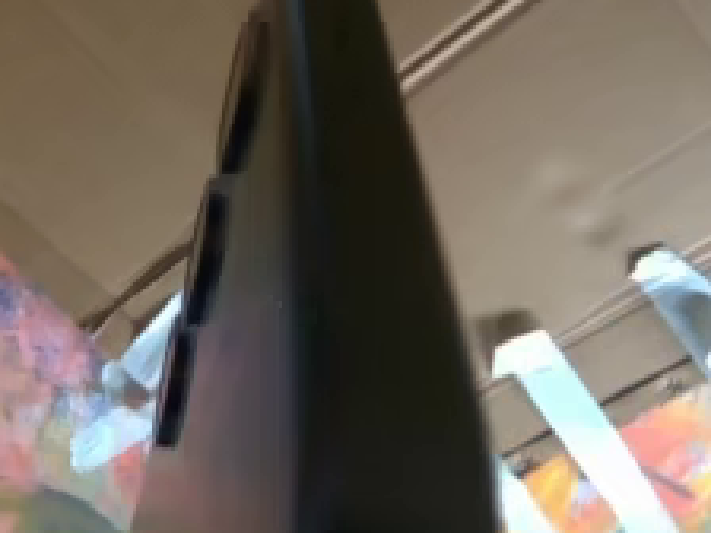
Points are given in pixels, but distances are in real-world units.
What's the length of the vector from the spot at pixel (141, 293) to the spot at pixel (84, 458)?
245 millimeters

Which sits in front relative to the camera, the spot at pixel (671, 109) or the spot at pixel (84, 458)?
the spot at pixel (671, 109)

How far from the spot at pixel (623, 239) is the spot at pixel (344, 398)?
980 millimeters

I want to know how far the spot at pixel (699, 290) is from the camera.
1035 millimeters

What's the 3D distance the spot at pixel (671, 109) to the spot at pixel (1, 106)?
577 millimeters

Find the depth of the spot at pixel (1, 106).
894 millimeters

